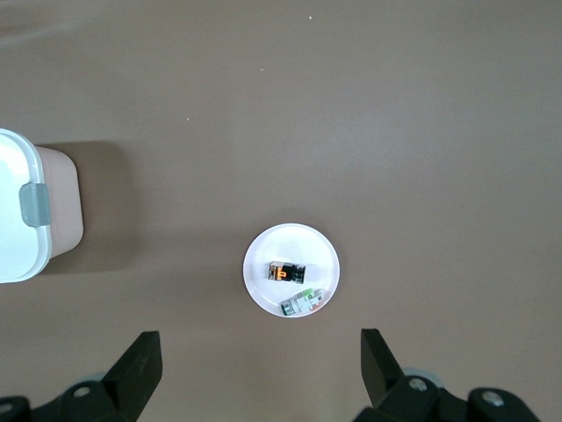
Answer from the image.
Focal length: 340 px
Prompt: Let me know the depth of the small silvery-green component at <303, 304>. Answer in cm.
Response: 64.3

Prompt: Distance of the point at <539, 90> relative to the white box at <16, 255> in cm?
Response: 93.5

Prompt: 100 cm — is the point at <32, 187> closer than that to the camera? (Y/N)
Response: Y

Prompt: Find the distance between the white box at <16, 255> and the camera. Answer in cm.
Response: 51.8

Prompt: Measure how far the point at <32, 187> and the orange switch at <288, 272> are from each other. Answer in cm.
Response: 43.2

